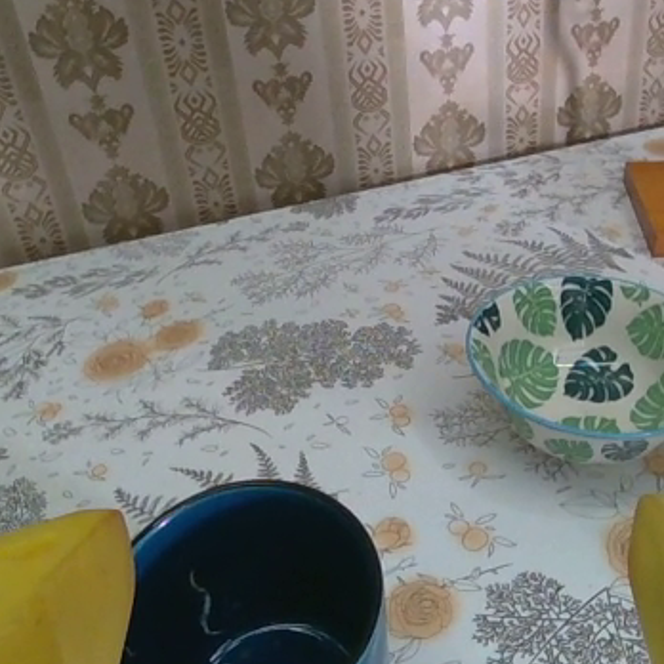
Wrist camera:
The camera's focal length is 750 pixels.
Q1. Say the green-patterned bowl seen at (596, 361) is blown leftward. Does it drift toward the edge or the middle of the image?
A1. the middle

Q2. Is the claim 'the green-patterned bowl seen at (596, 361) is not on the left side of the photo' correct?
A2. yes

